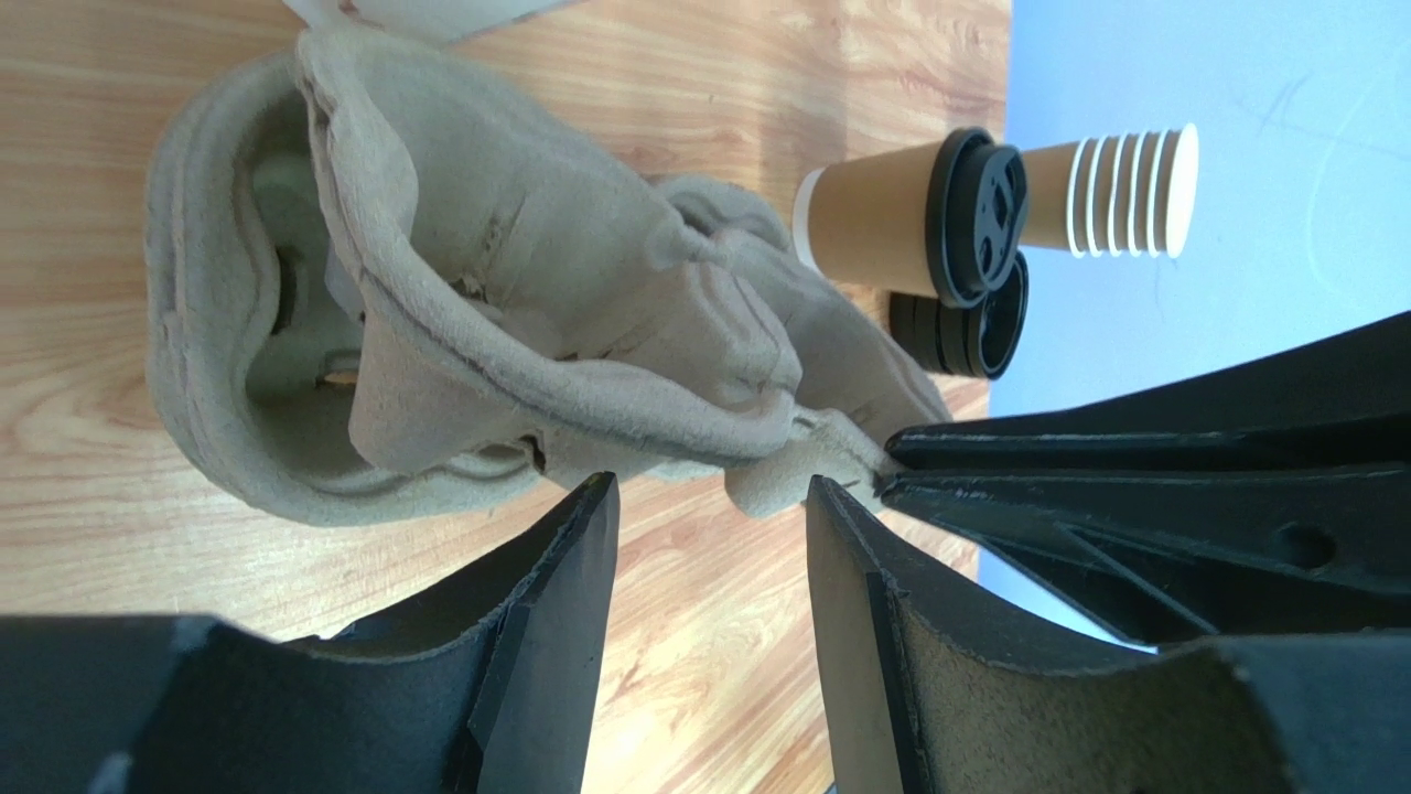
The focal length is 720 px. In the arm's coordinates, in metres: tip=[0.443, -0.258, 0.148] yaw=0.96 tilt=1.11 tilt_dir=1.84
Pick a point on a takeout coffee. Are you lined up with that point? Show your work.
Takeout coffee: at (895, 216)
Where the gripper would land if lowered vertically: (508, 454)
Offset right in the image ≈ 0.221 m
Offset up in the image ≈ 0.087 m
Image right, in the arm's axes = (cos(yaw), sin(yaw)) = (cos(0.96), sin(0.96)) = (0.574, 0.819)
Image up, in the arm's axes = (-sin(yaw), cos(yaw)) = (-0.819, 0.574)
Move = offset right × image right + offset up × image up = 0.221 × (0.574, 0.819) + 0.087 × (-0.819, 0.574) = (0.056, 0.231) m
Target = tip + move = (0.443, -0.258) + (0.056, 0.231) = (0.499, -0.027) m
Length of the move = √(0.056² + 0.231²) = 0.238 m
Lined up (within 0.02 m)? 0.238 ≥ 0.02, so no
